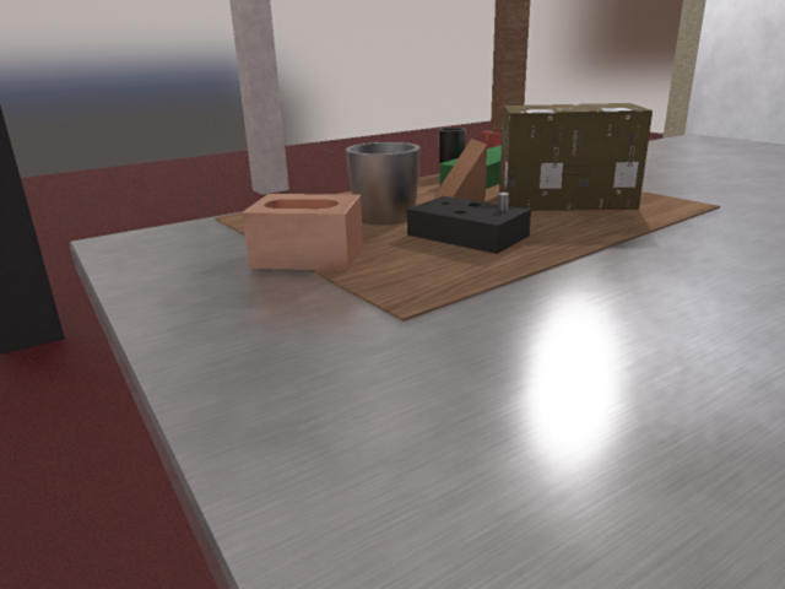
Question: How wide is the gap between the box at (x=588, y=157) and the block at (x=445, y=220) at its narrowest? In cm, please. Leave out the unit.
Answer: 6.3

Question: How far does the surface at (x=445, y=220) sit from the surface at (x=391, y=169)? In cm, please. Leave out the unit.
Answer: 7.8

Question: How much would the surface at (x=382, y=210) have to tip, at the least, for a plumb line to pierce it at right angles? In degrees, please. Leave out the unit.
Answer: 83

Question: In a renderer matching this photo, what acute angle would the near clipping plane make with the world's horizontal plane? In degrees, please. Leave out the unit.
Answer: 67

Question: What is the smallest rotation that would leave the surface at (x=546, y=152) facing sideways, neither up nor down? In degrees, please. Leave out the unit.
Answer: 0

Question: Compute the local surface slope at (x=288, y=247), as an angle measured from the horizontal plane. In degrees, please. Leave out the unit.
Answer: 90

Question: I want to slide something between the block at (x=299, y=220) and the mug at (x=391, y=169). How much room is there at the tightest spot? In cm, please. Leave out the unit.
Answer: 6.0

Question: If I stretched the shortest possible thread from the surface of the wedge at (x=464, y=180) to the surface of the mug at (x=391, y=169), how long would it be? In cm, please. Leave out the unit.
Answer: 3.2

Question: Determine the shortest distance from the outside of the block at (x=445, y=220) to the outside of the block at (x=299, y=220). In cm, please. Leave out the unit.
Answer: 4.9

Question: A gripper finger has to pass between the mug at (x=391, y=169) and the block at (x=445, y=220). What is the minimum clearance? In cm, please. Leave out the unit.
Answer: 2.3

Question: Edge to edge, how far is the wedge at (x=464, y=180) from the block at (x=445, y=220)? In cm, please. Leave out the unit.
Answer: 5.2

